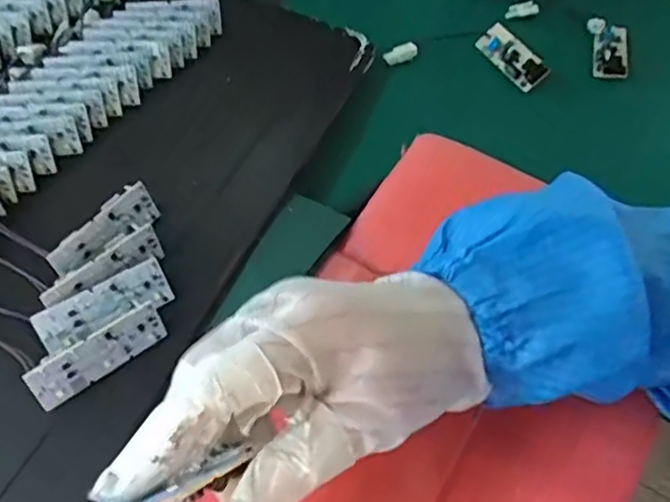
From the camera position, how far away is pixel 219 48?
464 mm

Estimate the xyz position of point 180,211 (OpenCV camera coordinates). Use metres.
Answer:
(-0.103, -0.026, 0.424)

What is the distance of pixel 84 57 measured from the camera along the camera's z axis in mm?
418

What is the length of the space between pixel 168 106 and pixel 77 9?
0.112 m

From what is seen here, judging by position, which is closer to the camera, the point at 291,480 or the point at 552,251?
the point at 291,480

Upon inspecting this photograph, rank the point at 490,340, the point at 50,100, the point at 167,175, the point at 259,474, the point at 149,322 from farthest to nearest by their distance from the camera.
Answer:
the point at 167,175 → the point at 50,100 → the point at 149,322 → the point at 490,340 → the point at 259,474

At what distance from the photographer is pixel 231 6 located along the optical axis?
491 millimetres

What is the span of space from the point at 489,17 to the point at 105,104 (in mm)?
351

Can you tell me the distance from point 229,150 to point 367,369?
0.874ft

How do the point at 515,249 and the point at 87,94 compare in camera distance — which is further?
the point at 87,94

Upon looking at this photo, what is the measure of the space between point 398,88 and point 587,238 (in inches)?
10.99

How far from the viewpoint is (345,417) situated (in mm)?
214

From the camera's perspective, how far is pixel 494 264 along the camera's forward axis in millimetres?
262

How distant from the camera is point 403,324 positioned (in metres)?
0.226

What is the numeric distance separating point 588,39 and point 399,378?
421mm

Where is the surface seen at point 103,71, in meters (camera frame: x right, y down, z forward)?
(-0.150, -0.116, 0.412)

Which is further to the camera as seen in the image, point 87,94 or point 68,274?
point 87,94

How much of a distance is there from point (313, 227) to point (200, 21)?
0.184 m

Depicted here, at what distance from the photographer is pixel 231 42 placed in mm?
469

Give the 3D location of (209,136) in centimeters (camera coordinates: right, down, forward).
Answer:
(-8.7, -8.0, 44.5)

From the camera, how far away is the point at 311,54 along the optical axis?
47.2 centimetres

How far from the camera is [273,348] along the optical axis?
0.671 ft

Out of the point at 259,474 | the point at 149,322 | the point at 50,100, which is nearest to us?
the point at 259,474
